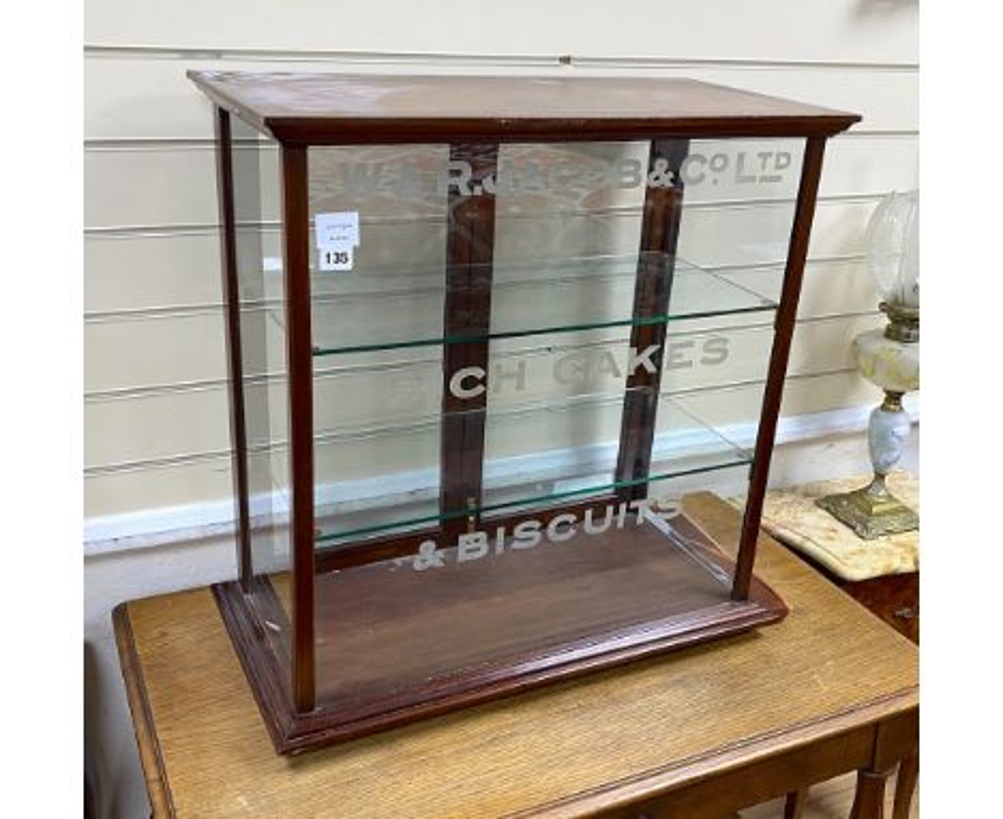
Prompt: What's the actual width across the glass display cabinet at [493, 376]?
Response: About 67 cm across.

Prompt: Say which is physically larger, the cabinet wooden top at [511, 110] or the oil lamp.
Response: The cabinet wooden top is the larger one.

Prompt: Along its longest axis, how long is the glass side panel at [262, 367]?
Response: It's about 57 cm long.

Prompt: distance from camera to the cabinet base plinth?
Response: The camera is 184 cm from the cabinet base plinth.

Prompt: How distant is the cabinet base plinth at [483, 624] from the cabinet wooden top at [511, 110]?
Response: approx 61 cm

